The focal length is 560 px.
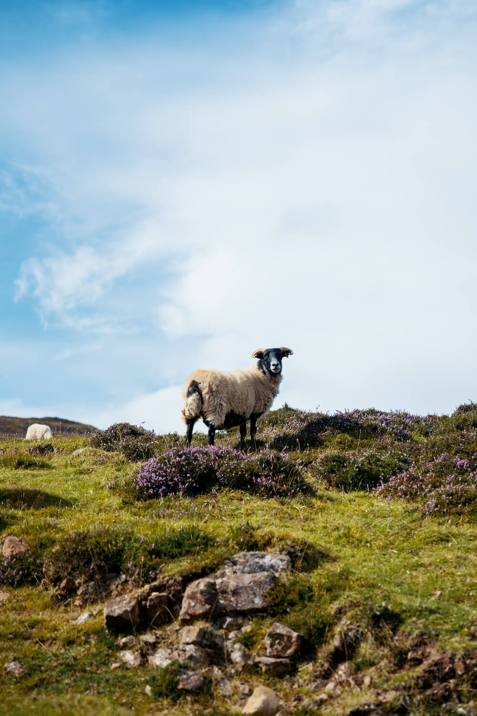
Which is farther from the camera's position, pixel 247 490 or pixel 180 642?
pixel 247 490

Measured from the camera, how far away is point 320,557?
804 centimetres

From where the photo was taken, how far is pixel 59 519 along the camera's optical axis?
10742mm

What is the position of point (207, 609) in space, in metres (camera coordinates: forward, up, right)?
(6.98, -3.16, -0.39)

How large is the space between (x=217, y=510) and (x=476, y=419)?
9799 millimetres

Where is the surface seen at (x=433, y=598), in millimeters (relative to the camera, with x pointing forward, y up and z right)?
(6828, -2958, 2395)

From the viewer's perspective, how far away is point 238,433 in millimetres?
19172

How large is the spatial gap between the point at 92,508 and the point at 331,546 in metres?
5.44

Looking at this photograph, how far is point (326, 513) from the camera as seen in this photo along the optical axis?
10.3 meters

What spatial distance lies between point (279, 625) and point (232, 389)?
8892mm

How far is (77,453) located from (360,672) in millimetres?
12489

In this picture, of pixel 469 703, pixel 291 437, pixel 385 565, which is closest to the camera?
pixel 469 703

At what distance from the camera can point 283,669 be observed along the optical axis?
6.31m

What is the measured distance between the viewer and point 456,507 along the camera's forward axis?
995 centimetres

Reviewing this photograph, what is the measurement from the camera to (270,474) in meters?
11.7

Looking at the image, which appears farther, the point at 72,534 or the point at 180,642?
the point at 72,534

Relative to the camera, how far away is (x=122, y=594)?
7.82m

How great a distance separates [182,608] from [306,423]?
10.9 meters

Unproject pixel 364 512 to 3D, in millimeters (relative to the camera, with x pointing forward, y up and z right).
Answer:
(10398, -2897, 2362)

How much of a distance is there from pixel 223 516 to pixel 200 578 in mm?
2707

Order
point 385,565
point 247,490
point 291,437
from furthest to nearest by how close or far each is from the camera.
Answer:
point 291,437 → point 247,490 → point 385,565

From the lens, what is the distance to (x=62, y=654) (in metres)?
6.74

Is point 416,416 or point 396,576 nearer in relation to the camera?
point 396,576
